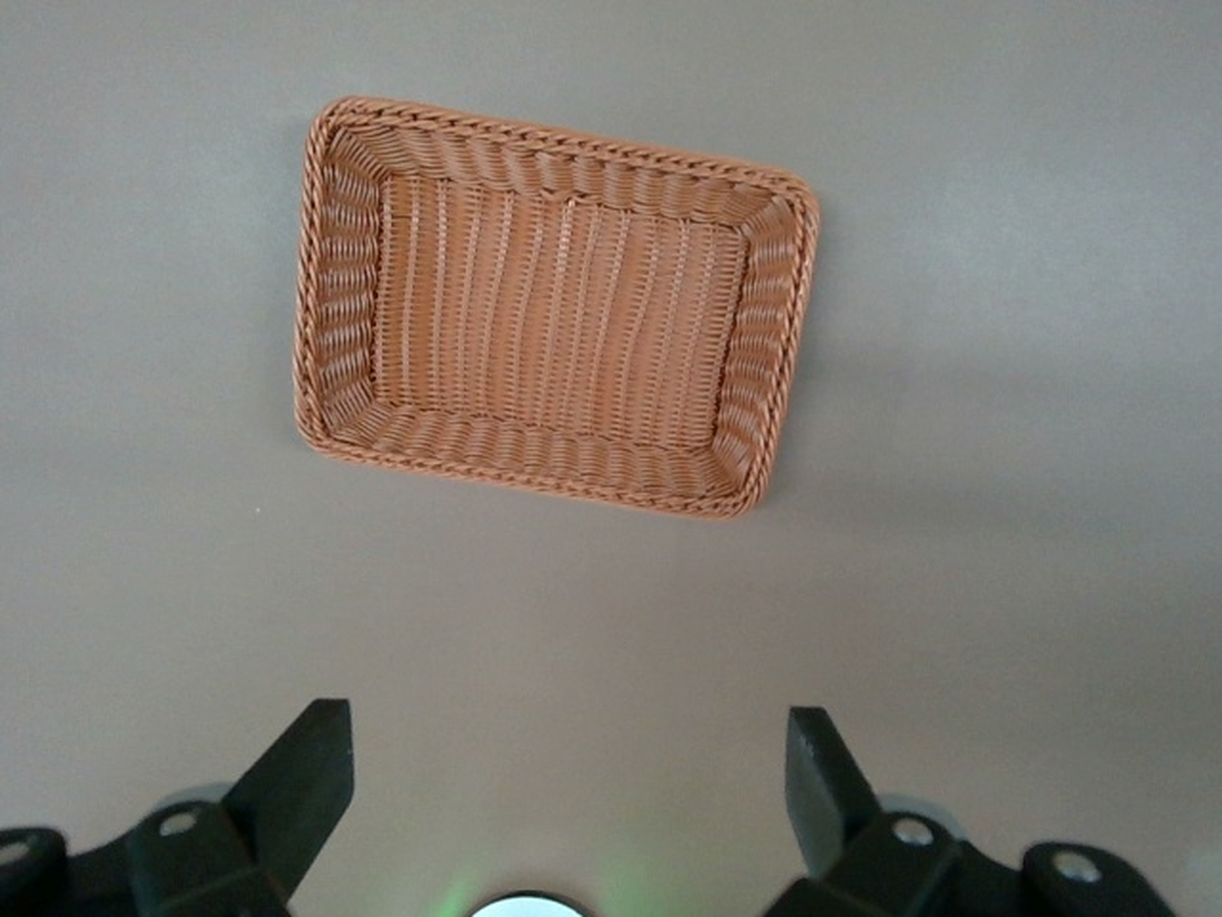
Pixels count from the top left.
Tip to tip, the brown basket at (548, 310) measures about 344 mm.
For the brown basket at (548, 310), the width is 241 mm.
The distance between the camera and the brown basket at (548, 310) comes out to 564 mm.
